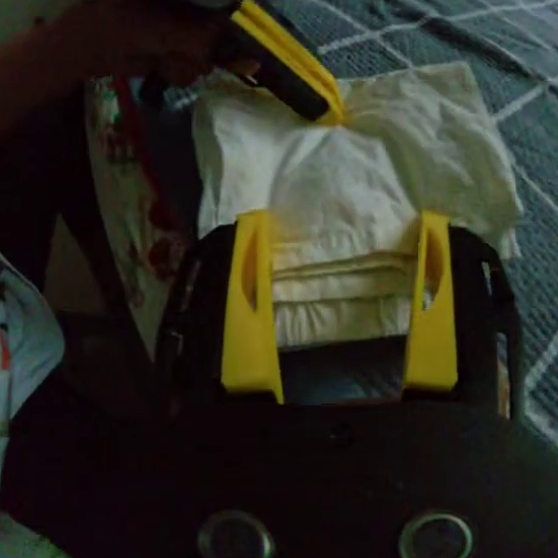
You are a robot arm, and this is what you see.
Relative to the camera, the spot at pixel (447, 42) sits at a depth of 288 mm.
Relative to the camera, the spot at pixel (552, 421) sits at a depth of 163 mm.
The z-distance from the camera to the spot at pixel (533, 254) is 204 mm.
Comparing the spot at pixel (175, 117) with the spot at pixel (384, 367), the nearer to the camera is the spot at pixel (384, 367).
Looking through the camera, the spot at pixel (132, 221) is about 278 mm away.
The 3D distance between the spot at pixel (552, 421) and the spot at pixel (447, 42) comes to 537 mm.
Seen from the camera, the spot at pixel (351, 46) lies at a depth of 298 mm.
